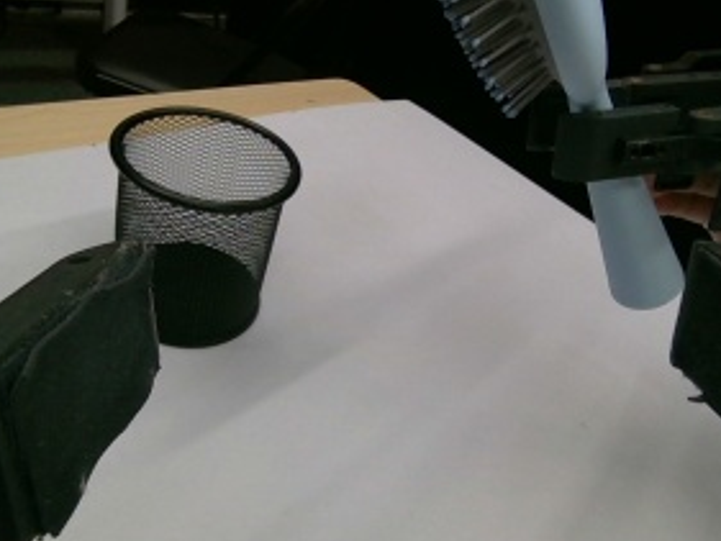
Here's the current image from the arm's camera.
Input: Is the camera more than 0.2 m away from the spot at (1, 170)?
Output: Yep
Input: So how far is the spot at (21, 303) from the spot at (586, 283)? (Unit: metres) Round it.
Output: Approximately 0.49 m
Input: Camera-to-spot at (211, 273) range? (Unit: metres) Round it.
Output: Approximately 0.27 m
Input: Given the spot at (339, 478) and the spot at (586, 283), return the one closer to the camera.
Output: The spot at (339, 478)
